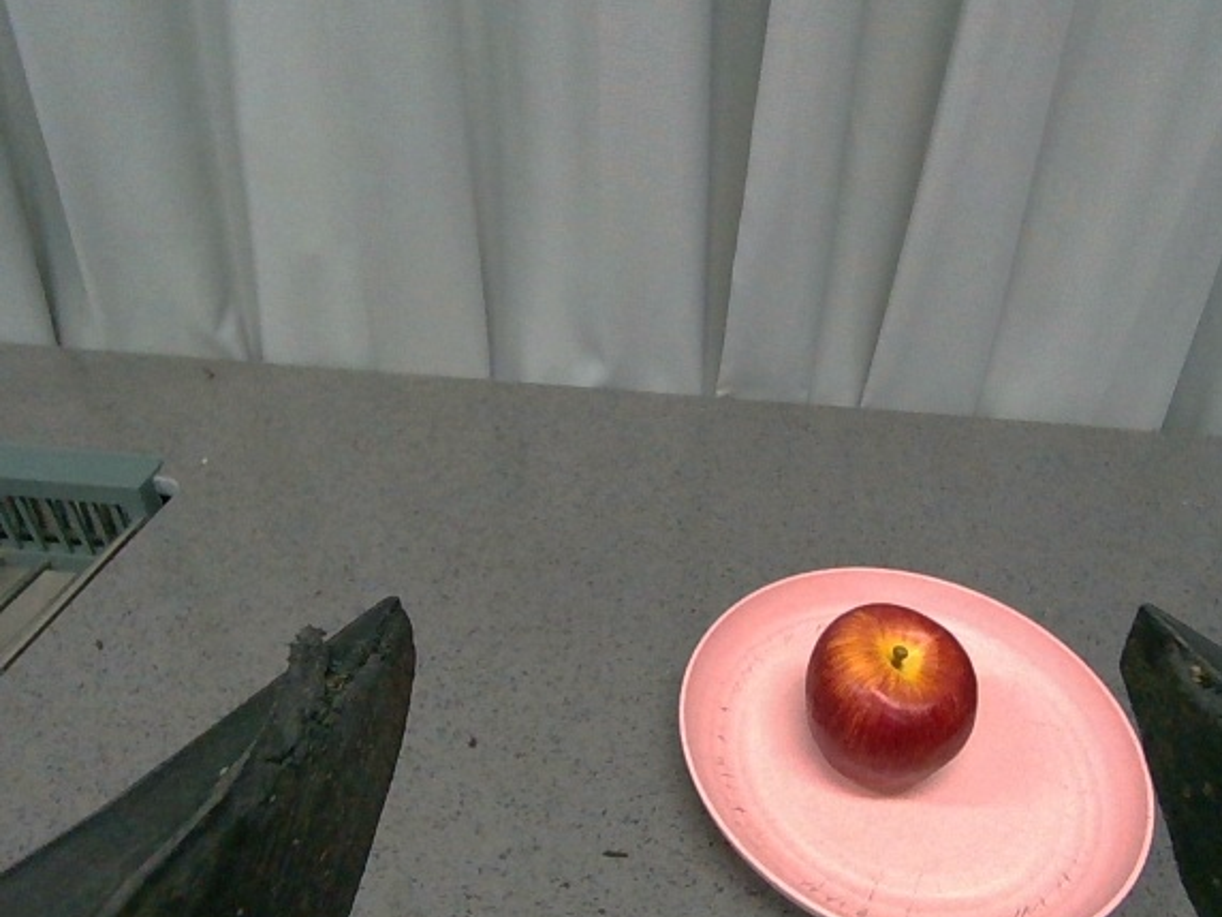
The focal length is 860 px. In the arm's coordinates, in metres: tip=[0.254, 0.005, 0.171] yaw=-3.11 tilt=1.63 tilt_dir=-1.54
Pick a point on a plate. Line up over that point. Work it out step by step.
Plate: pixel (1022, 841)
Going straight down, the gripper lands: below the image
Offset right in the image ≈ 0.153 m
Offset up in the image ≈ 0.190 m
Image right, in the arm's axes = (cos(yaw), sin(yaw)) = (cos(-3.11), sin(-3.11)) = (-1.000, -0.032)
Image up, in the arm's axes = (-sin(yaw), cos(yaw)) = (0.032, -1.000)
Move = offset right × image right + offset up × image up = 0.153 × (-1.000, -0.032) + 0.190 × (0.032, -1.000) = (-0.147, -0.195) m
Target = tip + move = (0.254, 0.005) + (-0.147, -0.195) = (0.107, -0.190) m
Length of the move = √((-0.147)² + (-0.195)²) = 0.244 m
Lined up to begin with (within 0.02 m)? 0.244 ≥ 0.02, so no
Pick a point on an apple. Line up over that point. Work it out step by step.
Apple: pixel (889, 674)
Going straight down, the gripper lands: below the image
Offset right in the image ≈ 0.088 m
Offset up in the image ≈ 0.220 m
Image right, in the arm's axes = (cos(yaw), sin(yaw)) = (cos(-3.11), sin(-3.11)) = (-1.000, -0.032)
Image up, in the arm's axes = (-sin(yaw), cos(yaw)) = (0.032, -1.000)
Move = offset right × image right + offset up × image up = 0.088 × (-1.000, -0.032) + 0.220 × (0.032, -1.000) = (-0.081, -0.223) m
Target = tip + move = (0.254, 0.005) + (-0.081, -0.223) = (0.173, -0.218) m
Length of the move = √((-0.081)² + (-0.223)²) = 0.237 m
Lined up to begin with (within 0.02 m)? 0.237 ≥ 0.02, so no
